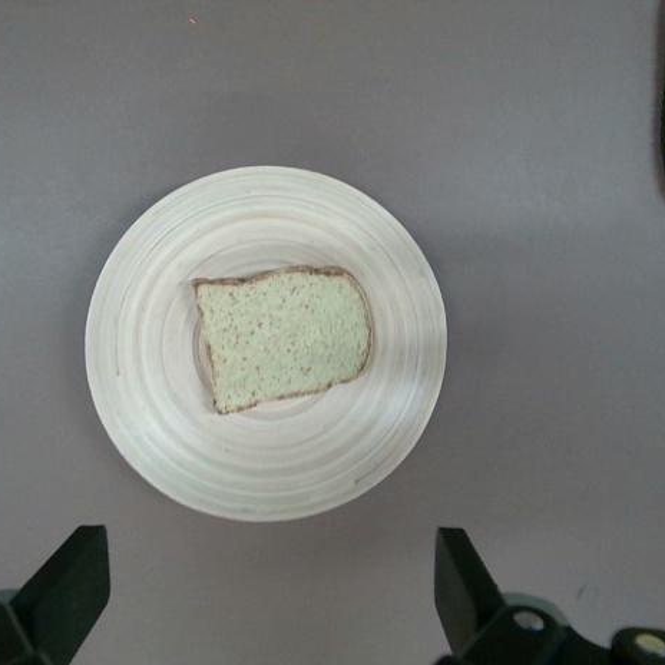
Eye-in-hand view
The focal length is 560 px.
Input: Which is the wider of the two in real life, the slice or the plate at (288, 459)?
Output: the plate
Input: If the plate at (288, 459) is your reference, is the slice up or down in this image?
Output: up
